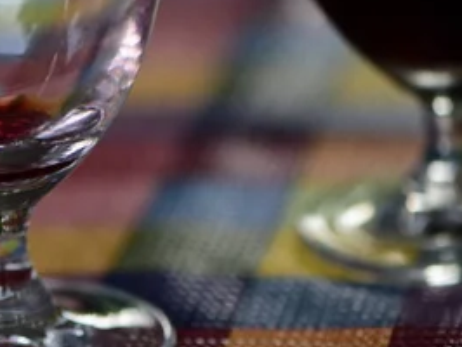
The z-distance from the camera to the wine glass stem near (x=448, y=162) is 682 mm.
